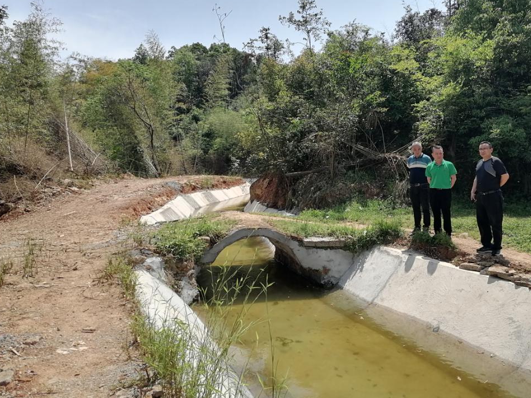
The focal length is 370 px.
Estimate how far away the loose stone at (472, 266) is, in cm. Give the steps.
Opposite edges: (458, 265), (483, 268)
Actual span ≈ 38.0 cm
Span in the image = sqrt((483 - 458)^2 + (268 - 265)^2) = 25 px
Distance from the camera = focal length * actual span / span in the image = 370 * 38.0 / 25 = 562.4 cm
